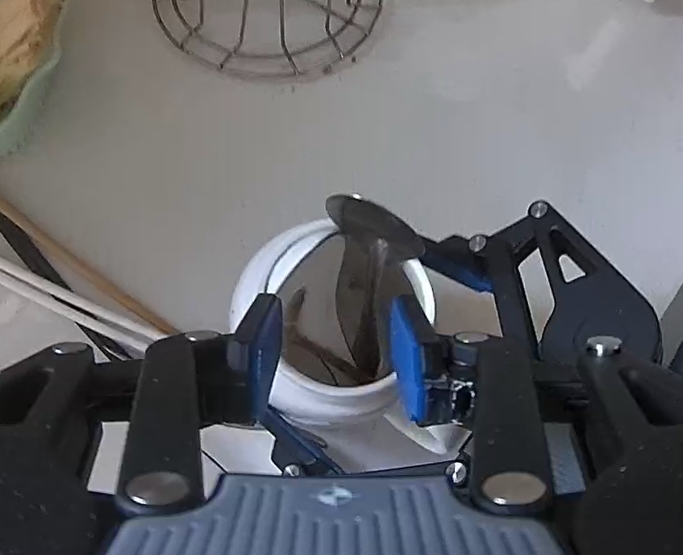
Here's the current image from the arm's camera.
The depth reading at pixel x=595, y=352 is 100 millimeters.
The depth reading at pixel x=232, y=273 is 351 millimeters.
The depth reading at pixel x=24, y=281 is 327 millimeters.
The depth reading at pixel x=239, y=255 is 354 millimeters.
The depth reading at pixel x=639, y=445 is 70 millimeters.
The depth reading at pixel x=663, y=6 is 458 millimeters.
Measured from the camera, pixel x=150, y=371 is 91 millimeters away.
